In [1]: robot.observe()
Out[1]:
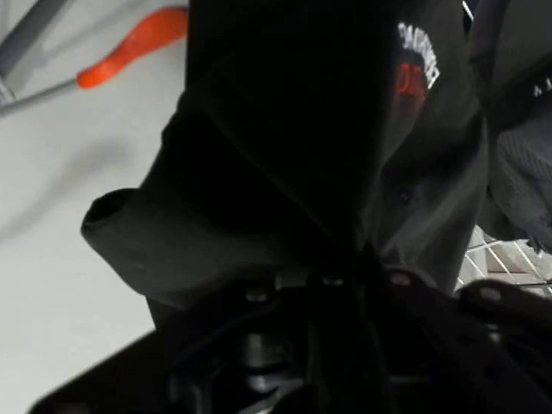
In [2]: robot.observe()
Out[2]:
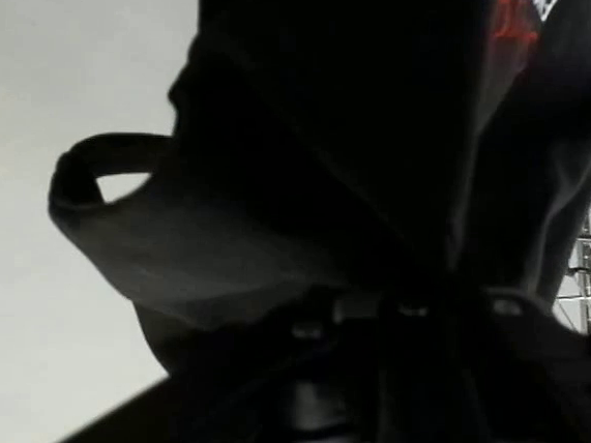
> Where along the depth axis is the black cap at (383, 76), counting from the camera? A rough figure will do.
About 14 centimeters
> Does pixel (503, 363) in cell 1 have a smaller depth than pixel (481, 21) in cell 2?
Yes
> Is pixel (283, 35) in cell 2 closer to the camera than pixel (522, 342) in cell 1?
No
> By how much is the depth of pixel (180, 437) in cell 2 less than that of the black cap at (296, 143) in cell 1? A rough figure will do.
5 centimeters
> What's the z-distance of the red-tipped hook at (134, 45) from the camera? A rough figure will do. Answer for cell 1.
About 40 centimeters
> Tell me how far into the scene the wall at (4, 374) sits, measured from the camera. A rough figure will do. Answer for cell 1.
About 60 centimeters
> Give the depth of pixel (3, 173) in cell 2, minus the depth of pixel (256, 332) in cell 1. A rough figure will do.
52 centimeters
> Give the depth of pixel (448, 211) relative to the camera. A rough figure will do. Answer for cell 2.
About 14 centimeters
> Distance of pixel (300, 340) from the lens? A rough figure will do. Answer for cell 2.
About 12 centimeters
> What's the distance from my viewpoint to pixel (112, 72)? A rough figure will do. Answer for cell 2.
About 75 centimeters
